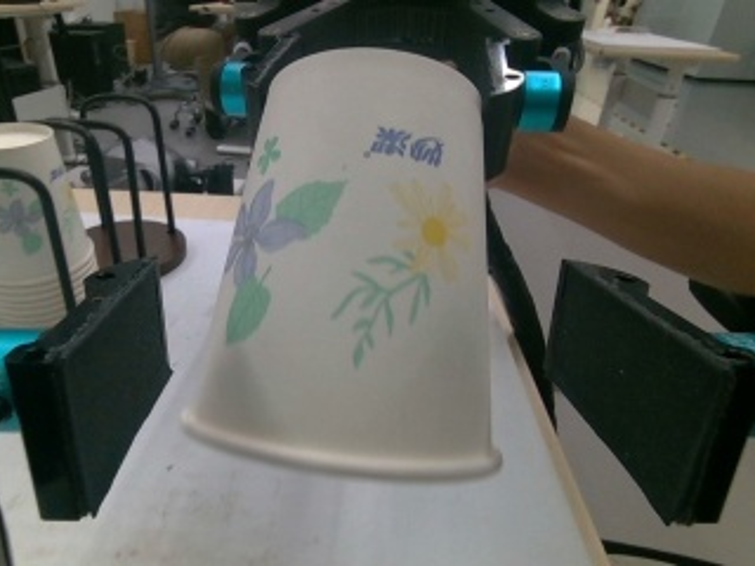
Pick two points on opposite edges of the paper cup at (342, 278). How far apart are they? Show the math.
Physical size ~ 9.3 cm
Edge pixels: (342, 50), (342, 470)
Size in pixels = 470 - 50 = 420 px
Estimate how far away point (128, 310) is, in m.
0.09
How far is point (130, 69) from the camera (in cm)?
324.8
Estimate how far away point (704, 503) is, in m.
0.07
